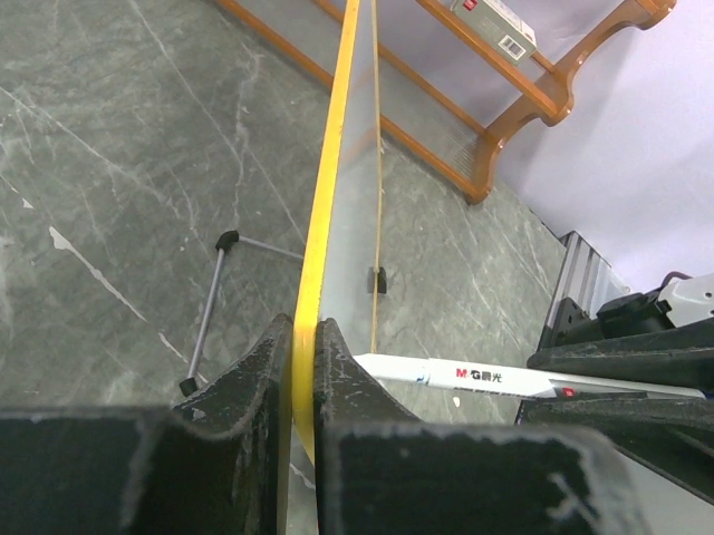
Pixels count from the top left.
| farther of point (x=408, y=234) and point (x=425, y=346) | point (x=408, y=234) |
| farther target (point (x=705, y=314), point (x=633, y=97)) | point (x=633, y=97) |
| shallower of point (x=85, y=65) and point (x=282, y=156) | point (x=85, y=65) |
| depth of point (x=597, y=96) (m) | 0.723 |
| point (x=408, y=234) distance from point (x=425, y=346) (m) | 0.145 |
